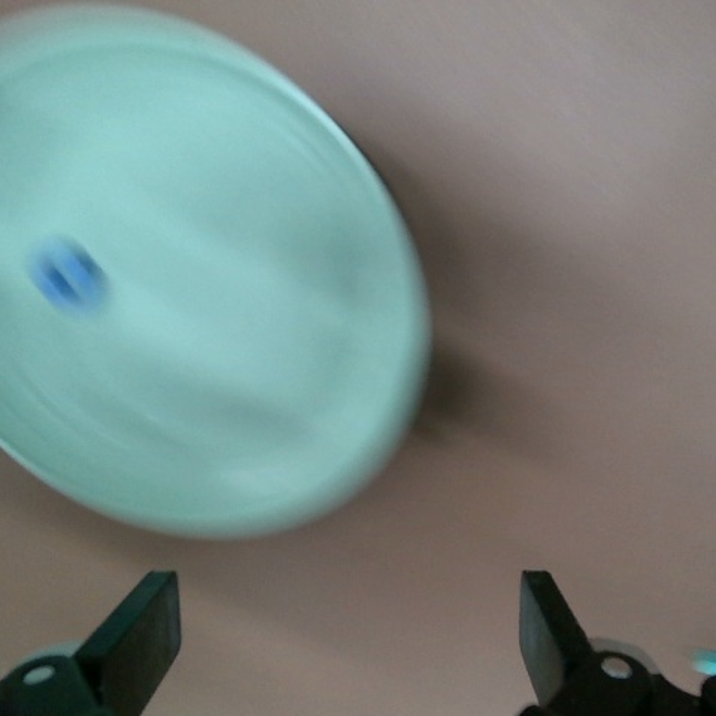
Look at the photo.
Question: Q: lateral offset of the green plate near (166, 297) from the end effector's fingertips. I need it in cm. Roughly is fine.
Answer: left: 8 centimetres

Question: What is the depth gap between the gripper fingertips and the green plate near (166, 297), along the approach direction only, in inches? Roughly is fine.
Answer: 3 inches

